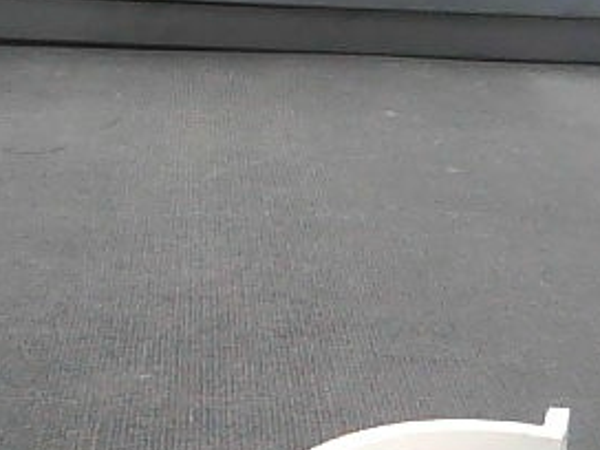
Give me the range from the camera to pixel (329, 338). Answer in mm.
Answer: Approx. 464 millimeters
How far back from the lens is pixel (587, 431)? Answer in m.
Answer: Approx. 0.411 meters
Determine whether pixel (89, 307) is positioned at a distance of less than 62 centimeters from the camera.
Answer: Yes
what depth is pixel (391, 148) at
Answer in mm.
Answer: Approx. 702 millimeters
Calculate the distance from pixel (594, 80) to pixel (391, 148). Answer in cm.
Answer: Approx. 26.5 centimeters
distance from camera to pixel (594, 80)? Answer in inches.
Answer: Approx. 34.9 inches
